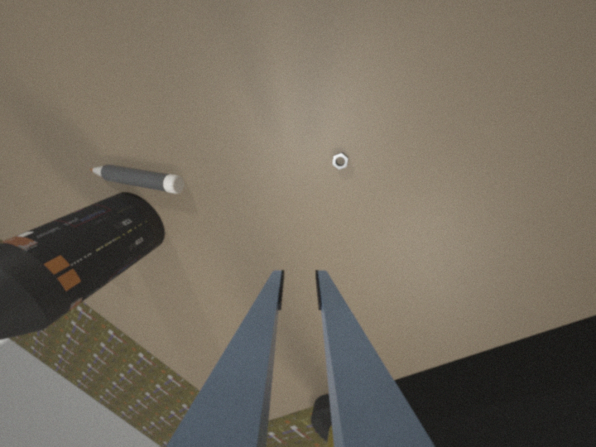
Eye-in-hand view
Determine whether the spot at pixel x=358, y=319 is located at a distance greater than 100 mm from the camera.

Yes.

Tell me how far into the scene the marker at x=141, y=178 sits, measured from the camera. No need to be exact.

The marker at x=141, y=178 appears at a camera distance of 221 mm.

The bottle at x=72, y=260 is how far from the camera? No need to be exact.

The distance between the lens and the bottle at x=72, y=260 is 186 mm.

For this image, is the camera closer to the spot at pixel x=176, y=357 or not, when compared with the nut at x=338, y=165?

No.

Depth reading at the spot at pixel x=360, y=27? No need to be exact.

From the lens, the spot at pixel x=360, y=27 is about 143 mm away.

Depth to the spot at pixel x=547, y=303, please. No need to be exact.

Relative to the camera, the spot at pixel x=547, y=303 sits at a depth of 185 mm.

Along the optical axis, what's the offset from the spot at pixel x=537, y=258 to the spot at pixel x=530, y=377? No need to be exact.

The spot at pixel x=530, y=377 is more remote from the camera than the spot at pixel x=537, y=258 by 183 mm.

